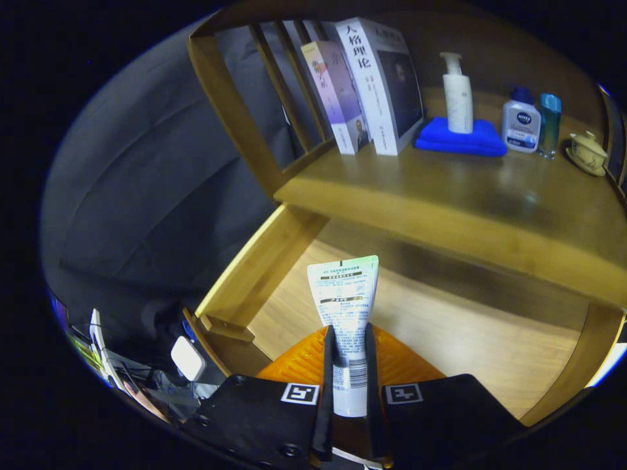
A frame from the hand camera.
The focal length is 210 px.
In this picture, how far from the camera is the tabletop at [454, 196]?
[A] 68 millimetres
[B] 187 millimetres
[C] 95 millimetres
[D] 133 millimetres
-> B
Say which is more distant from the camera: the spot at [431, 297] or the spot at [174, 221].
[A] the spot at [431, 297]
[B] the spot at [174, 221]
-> B
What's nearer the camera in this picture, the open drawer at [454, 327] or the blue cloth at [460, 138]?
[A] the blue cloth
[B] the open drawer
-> B
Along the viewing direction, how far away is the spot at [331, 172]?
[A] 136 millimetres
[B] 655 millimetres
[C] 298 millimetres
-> C
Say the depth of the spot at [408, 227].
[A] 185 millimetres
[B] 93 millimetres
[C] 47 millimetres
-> A
